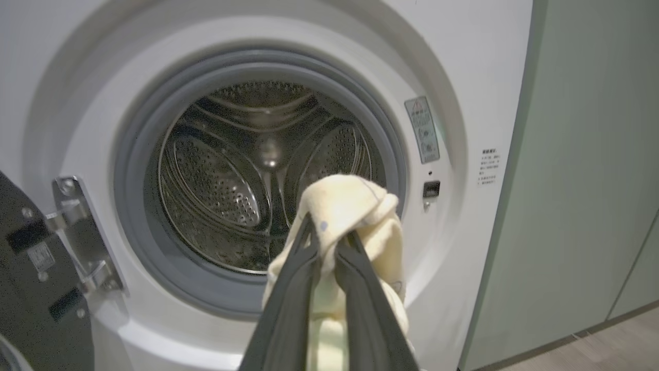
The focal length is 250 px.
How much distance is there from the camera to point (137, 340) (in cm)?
30.4

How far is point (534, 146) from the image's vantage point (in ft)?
0.994

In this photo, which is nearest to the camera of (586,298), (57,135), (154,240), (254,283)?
(57,135)

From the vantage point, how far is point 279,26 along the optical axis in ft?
0.727

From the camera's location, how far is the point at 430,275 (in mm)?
348

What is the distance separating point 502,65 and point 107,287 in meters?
0.502

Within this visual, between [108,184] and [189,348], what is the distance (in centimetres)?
24.3

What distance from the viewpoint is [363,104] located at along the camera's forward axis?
258 millimetres

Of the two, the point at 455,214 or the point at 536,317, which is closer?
the point at 455,214

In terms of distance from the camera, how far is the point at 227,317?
0.336 meters

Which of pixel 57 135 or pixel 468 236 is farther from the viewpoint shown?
pixel 468 236

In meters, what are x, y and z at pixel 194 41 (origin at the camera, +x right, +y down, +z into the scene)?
(-0.116, -0.120, 0.216)

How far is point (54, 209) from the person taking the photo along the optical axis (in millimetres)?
234

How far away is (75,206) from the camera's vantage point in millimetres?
237

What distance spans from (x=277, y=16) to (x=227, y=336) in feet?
1.294

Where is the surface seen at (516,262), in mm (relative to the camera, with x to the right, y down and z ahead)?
(285, 126, 374)

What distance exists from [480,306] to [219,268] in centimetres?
41.1
